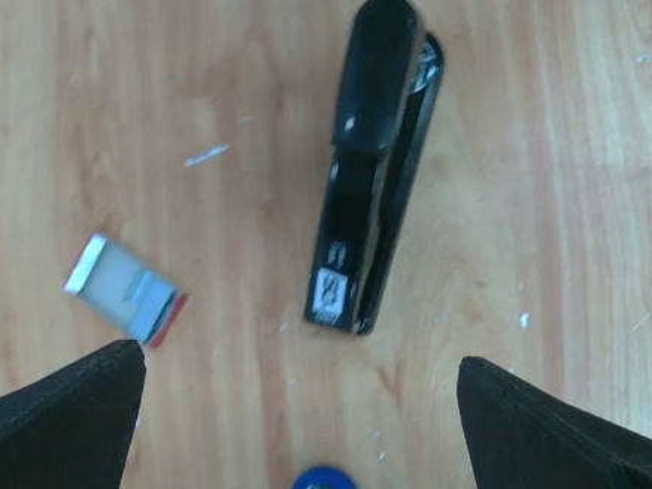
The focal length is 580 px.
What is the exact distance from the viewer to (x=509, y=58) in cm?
28.9

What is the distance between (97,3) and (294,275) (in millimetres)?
205

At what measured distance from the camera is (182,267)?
32.4 cm

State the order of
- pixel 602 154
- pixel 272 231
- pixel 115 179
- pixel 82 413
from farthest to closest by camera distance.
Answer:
pixel 115 179 > pixel 272 231 > pixel 602 154 > pixel 82 413

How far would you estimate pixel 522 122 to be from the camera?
285mm

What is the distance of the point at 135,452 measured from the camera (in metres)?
0.32

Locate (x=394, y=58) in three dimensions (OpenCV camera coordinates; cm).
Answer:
(2.7, -7.4, 24.1)

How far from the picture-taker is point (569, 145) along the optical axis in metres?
0.28

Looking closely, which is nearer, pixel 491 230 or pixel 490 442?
pixel 490 442

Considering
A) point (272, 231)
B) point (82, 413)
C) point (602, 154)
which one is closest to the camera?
point (82, 413)

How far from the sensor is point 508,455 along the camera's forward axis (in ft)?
0.37

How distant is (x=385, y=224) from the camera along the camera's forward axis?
0.28 meters

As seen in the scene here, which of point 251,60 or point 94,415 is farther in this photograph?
point 251,60

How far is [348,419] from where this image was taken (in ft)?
0.97

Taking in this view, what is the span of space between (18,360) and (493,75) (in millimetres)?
317

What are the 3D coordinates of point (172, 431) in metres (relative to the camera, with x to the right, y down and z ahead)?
(-0.087, 0.106, 0.319)

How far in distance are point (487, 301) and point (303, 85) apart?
14.6 centimetres

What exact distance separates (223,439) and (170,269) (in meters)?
0.10

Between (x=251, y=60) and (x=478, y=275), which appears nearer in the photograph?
(x=478, y=275)

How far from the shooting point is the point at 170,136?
332 millimetres

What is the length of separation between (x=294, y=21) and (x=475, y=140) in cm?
11.5

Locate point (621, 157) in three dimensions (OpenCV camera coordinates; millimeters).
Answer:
(133, -39, 274)

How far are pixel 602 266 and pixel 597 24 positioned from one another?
0.363 ft
